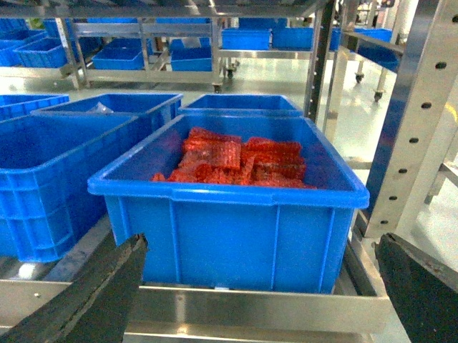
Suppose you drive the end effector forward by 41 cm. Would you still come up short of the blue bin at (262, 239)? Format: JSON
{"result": false}
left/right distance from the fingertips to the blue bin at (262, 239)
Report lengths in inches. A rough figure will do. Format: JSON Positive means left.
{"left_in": -1}
